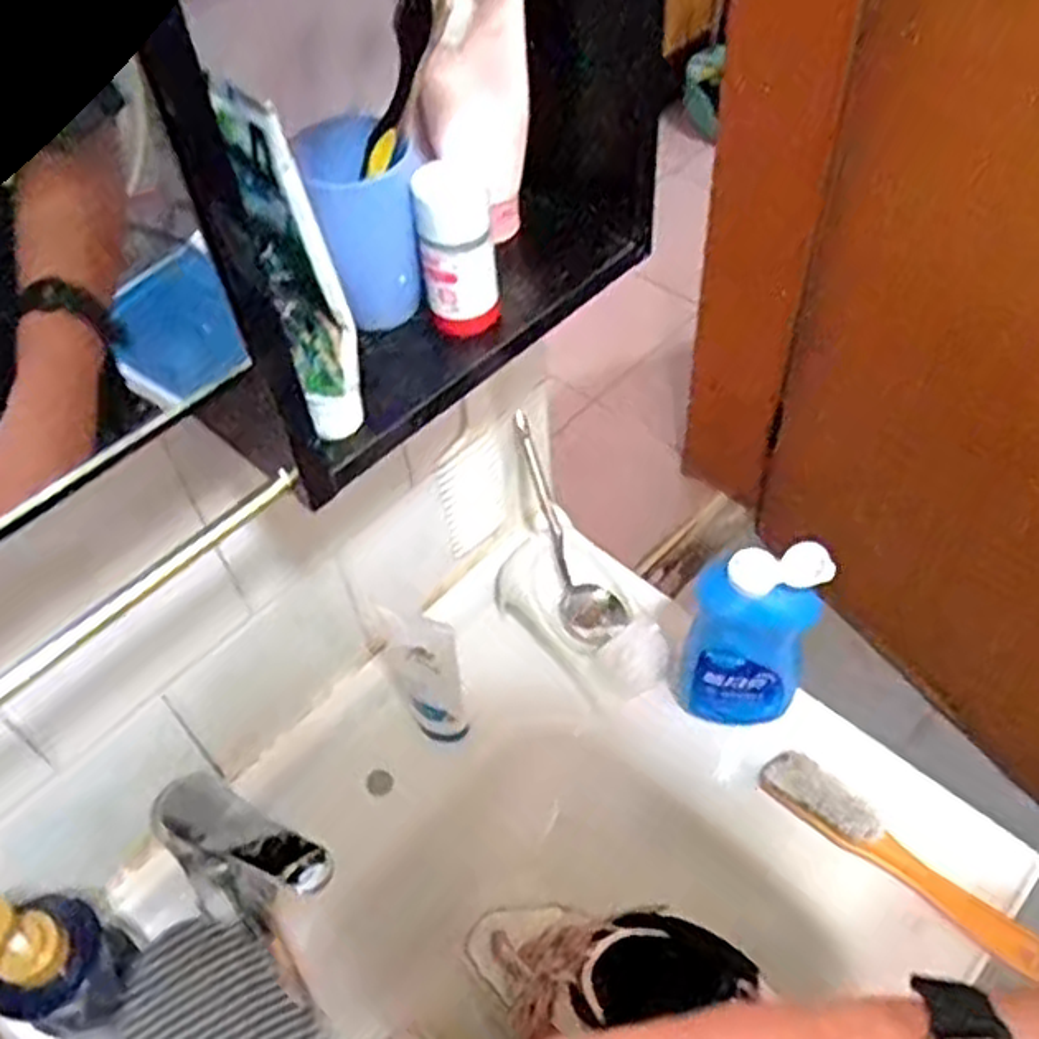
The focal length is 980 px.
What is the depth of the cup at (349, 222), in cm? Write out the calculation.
Opposite edges: (335, 116), (411, 319)
Real size ≈ 10.9 cm
Size in the image = √((411 − 335)² + (319 − 116)²) = 217 px
Depth = focal length × real size / size in the image = 980 × 10.9 / 217 = 49.2 cm
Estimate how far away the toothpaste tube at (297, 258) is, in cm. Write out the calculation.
Opposite edges: (222, 80), (355, 433)
Real size ≈ 15.6 cm
Size in the image = √((355 − 222)² + (433 − 80)²) = 377 px
Depth = focal length × real size / size in the image = 980 × 15.6 / 377 = 40.6 cm
